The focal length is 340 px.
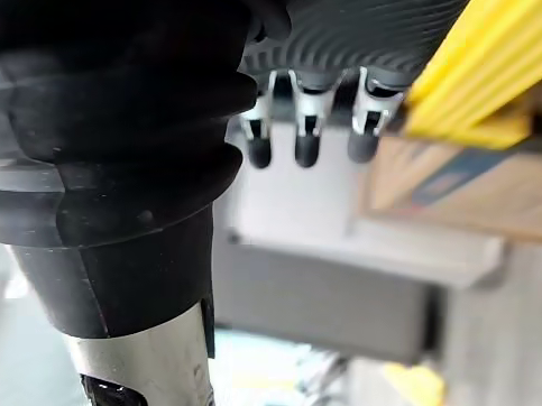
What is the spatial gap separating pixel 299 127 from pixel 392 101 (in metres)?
0.046

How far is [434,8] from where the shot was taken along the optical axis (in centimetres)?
7.5

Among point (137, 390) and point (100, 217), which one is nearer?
point (100, 217)

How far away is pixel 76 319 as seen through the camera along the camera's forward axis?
0.220ft

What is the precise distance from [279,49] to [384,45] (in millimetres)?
26

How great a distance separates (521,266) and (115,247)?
1.128 metres

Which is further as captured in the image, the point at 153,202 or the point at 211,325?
the point at 211,325

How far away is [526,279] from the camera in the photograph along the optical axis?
90.3 cm

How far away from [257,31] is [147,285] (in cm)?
5.5

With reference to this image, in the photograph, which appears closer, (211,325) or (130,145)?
(130,145)

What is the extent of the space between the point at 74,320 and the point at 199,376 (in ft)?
0.117

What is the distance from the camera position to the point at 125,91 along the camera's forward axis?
4.8cm

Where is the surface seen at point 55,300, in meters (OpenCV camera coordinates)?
(-0.042, 0.019, 0.065)

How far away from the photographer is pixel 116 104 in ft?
0.158

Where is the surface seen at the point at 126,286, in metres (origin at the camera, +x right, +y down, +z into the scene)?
(-0.028, 0.016, 0.066)

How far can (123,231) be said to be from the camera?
0.057 meters

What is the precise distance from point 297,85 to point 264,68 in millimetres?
45

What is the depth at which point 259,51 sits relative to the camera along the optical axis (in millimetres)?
87

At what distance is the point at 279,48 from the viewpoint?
0.087 m

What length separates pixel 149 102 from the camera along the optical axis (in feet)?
0.164

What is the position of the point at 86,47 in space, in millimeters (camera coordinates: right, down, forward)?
(-24, -21, 45)
